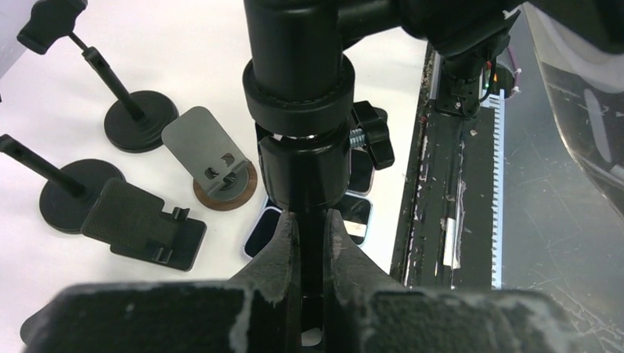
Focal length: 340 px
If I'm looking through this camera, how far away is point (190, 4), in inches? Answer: Around 26.5 in.
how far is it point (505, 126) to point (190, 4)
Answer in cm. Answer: Around 63.2 cm.
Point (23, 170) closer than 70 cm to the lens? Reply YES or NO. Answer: YES.
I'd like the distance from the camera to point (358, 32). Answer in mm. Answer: Around 72 mm.
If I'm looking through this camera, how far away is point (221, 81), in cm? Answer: Around 58.9 cm.
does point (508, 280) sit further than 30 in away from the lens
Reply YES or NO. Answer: NO.
